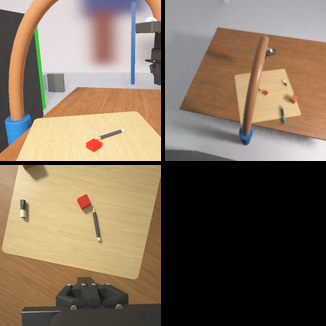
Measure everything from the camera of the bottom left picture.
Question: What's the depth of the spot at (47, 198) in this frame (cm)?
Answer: Somewhere near 27.9 centimetres.

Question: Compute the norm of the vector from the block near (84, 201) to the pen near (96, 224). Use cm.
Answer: They're about 7.6 centimetres apart.

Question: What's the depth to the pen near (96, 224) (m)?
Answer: 0.291 metres from the camera.

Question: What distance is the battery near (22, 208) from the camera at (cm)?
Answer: 25.6 centimetres or so.

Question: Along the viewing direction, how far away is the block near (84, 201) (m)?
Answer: About 0.278 metres.

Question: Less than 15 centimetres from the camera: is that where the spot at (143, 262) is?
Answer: Nope

